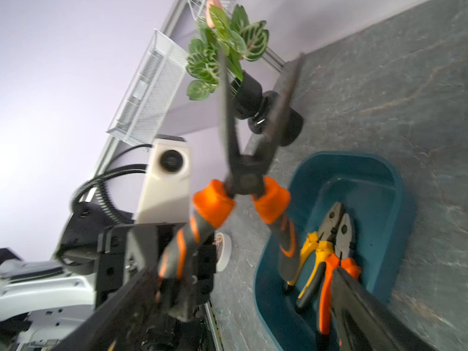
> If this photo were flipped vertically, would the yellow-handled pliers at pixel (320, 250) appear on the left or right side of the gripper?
right
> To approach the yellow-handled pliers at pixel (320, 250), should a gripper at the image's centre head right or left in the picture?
right
